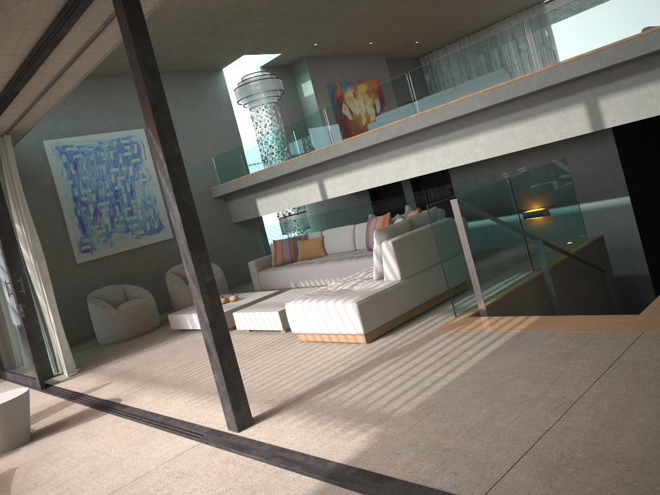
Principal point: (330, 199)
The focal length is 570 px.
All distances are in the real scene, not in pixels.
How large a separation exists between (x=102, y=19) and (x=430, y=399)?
3.45 meters

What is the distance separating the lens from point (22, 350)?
6.70m

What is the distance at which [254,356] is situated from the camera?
5324 mm

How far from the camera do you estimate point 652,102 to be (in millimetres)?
5457

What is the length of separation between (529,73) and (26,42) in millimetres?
4680

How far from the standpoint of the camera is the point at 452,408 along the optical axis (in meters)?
3.08

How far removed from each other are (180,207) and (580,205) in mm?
6161

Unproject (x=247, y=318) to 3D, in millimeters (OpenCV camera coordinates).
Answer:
(-920, 1322, 6325)

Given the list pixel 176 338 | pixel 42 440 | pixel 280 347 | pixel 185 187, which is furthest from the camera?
pixel 176 338

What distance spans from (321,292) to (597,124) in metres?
3.31

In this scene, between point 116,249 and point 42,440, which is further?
point 116,249

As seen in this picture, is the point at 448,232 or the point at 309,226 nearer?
the point at 448,232

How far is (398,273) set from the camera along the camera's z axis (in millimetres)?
5066

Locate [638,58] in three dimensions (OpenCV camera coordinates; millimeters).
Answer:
(2924, -1340, 5400)

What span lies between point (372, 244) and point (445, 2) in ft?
19.9

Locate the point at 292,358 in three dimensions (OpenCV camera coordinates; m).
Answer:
(-0.33, 1.37, 4.92)

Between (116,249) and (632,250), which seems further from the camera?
(116,249)

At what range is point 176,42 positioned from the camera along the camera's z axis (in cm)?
929

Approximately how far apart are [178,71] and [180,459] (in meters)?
8.80

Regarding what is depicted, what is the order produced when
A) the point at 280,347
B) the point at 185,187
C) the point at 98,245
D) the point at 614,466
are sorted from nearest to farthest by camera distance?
the point at 614,466 → the point at 185,187 → the point at 280,347 → the point at 98,245

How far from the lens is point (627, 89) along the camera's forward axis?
5.59 metres

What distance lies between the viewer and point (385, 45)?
13.4 m

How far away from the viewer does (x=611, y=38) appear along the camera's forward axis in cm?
553
